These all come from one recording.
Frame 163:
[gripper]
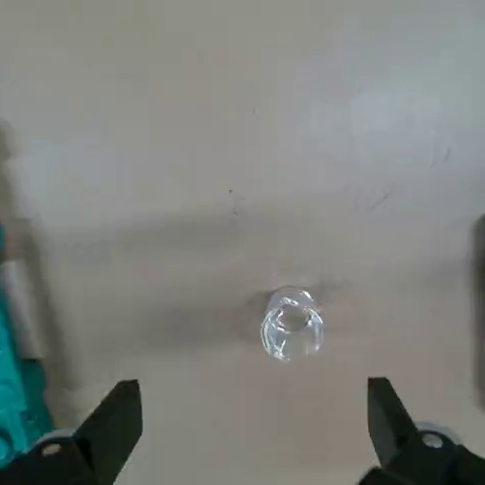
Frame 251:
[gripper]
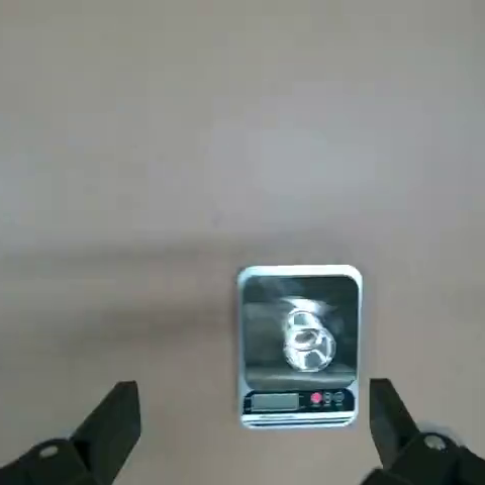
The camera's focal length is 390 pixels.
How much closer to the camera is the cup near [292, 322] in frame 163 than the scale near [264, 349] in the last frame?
10.6 centimetres
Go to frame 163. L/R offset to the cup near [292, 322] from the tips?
2.0 centimetres right
